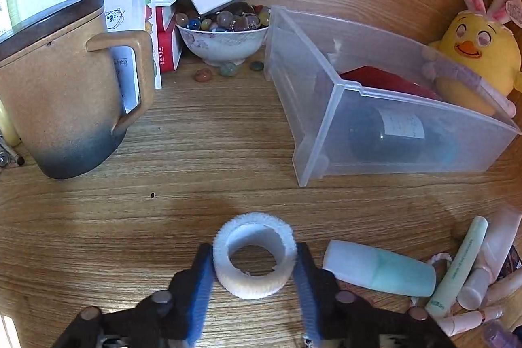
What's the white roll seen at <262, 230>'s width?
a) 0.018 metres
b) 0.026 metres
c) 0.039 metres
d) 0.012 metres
c
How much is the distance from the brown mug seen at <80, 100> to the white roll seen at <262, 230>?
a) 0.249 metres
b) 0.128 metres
b
